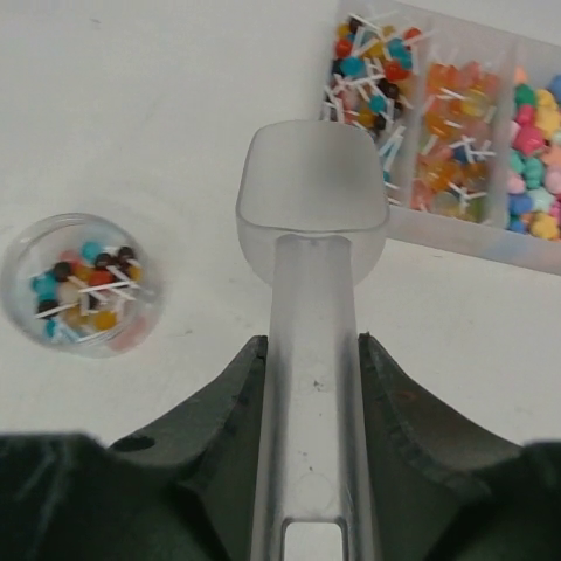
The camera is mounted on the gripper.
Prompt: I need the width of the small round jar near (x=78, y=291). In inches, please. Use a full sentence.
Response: The breadth of the small round jar near (x=78, y=291) is about 4.3 in.

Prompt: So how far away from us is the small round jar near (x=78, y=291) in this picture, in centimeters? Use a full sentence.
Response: The z-distance from the camera to the small round jar near (x=78, y=291) is 33.1 cm.

